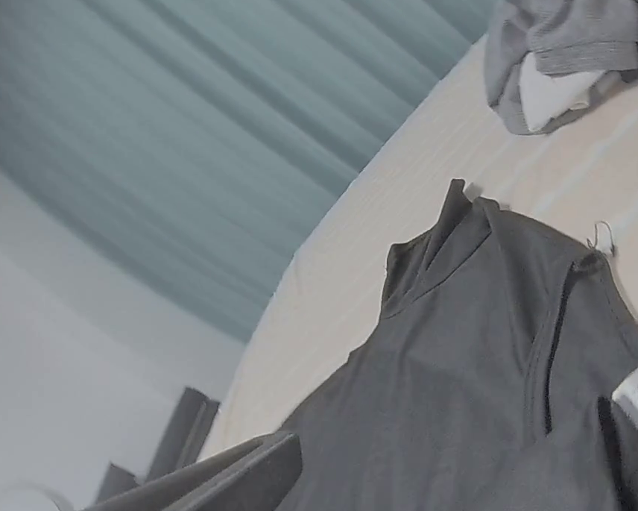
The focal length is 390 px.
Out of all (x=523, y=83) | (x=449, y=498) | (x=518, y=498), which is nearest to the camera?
(x=518, y=498)

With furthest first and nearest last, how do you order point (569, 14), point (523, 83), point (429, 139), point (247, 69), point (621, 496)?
1. point (247, 69)
2. point (429, 139)
3. point (523, 83)
4. point (569, 14)
5. point (621, 496)

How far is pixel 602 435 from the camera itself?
11.9 centimetres

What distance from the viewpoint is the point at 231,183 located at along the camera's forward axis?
2.015 meters

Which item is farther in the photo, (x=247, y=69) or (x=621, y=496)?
(x=247, y=69)

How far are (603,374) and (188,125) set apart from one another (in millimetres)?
2016

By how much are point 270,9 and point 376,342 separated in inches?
60.30

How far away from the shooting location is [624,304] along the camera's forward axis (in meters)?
0.143

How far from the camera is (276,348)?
2.921 feet

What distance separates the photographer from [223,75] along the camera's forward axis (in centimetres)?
167.7

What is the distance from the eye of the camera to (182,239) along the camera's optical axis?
2.346m

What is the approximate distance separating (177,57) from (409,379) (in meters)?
1.841

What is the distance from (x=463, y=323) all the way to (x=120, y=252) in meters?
2.654

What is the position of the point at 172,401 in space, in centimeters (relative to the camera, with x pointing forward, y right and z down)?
(245.2, -96.0, 89.4)

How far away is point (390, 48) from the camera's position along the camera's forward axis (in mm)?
1417

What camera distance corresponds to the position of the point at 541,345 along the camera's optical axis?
179mm

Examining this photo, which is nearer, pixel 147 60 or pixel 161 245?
pixel 147 60

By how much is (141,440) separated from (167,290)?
0.936 m

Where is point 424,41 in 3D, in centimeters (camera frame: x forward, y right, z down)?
(136.5, 36.6, -84.7)

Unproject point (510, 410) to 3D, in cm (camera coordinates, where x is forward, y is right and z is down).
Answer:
(17.9, 9.6, 8.5)

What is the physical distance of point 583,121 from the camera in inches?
10.23

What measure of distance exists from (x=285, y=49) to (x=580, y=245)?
1.619 m

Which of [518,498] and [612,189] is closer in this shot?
[518,498]
